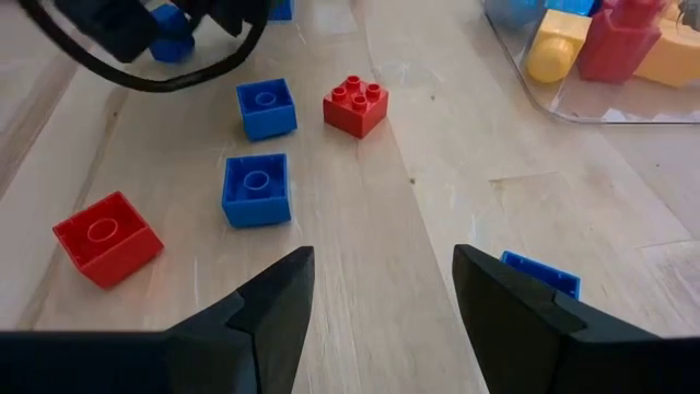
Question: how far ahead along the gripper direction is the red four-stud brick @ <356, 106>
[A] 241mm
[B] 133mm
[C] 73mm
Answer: [B] 133mm

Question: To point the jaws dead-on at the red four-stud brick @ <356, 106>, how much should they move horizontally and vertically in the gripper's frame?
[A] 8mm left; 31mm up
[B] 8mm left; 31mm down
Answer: [A] 8mm left; 31mm up

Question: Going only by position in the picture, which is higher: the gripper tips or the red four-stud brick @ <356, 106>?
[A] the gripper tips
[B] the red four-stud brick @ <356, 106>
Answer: [B] the red four-stud brick @ <356, 106>

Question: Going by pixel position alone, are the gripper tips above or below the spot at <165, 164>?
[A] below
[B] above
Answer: [A] below

